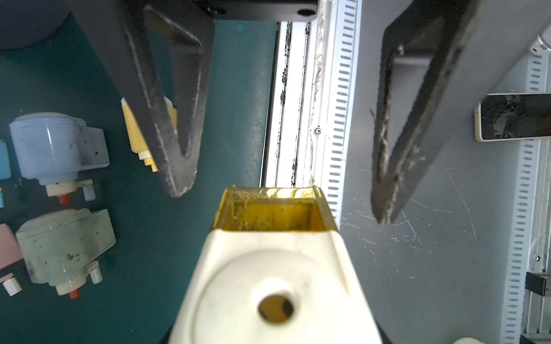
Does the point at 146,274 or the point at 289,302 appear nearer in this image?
the point at 289,302

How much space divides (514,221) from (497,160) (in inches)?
4.35

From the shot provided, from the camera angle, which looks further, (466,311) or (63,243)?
(466,311)

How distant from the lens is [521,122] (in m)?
0.400

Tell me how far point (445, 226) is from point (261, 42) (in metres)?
0.422

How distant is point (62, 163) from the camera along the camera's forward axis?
23.8cm

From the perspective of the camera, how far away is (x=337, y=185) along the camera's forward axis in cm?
36.7

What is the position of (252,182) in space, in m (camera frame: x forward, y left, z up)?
(0.350, 0.036, -0.015)

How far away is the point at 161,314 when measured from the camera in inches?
13.32

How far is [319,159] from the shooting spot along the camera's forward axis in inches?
14.19

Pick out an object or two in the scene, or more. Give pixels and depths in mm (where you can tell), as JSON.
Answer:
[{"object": "cream sharpener", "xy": [268, 282], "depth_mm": 59}, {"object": "yellow tray", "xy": [270, 208]}]

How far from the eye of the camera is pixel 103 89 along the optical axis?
31.0 cm

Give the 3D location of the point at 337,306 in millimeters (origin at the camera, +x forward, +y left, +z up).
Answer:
(56, -15, -31)

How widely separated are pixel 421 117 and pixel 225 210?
0.221 ft

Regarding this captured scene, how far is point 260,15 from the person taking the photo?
0.095m

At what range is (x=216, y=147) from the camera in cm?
33.8

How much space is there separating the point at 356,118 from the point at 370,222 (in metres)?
0.163
